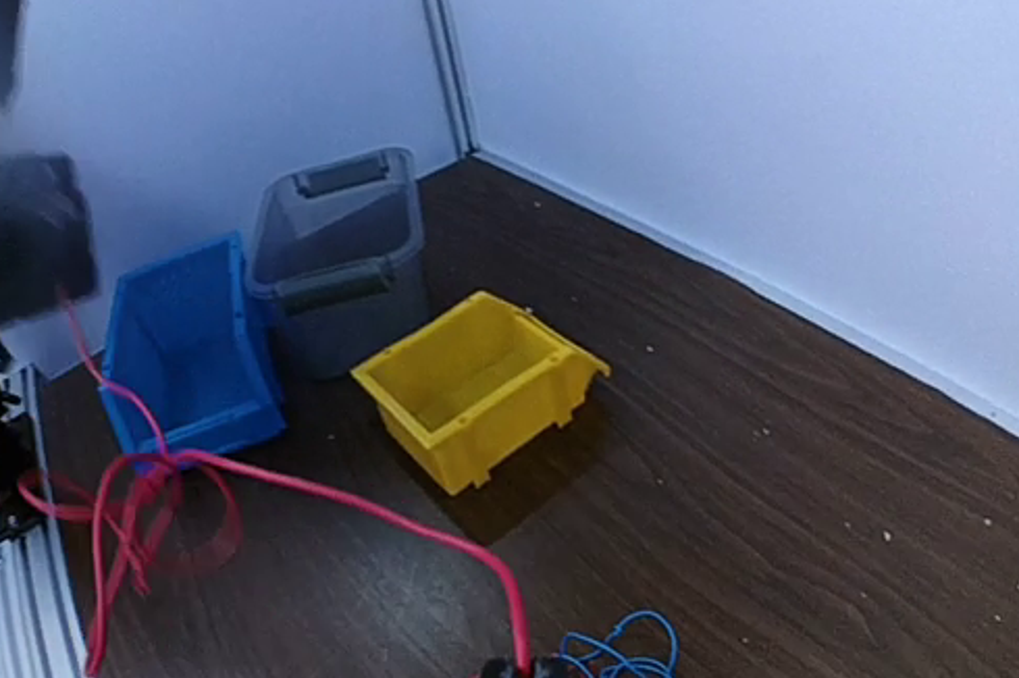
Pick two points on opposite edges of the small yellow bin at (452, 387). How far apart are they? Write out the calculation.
True span ≈ 12.7 cm
Edge pixels: (441, 319), (527, 439)
Apparent span = sqrt((527 - 441)^2 + (439 - 319)^2) = 148 px
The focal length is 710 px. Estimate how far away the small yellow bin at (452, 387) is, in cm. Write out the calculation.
Depth = focal length * true span / apparent span = 710 * 12.7 / 148 = 60.9 cm
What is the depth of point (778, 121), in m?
0.601
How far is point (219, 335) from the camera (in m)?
0.770
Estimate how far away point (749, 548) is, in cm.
47.0
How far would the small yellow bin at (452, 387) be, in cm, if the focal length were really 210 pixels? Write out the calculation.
Depth = focal length * true span / apparent span = 210 * 12.7 / 148 = 18.0 cm
